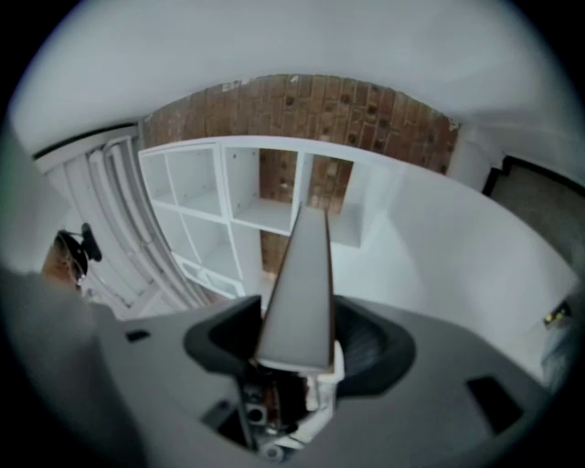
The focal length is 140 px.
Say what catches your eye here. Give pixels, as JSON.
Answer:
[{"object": "shelf", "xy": [228, 201]}]

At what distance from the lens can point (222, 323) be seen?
0.05m

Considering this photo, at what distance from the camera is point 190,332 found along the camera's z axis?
0.04 meters
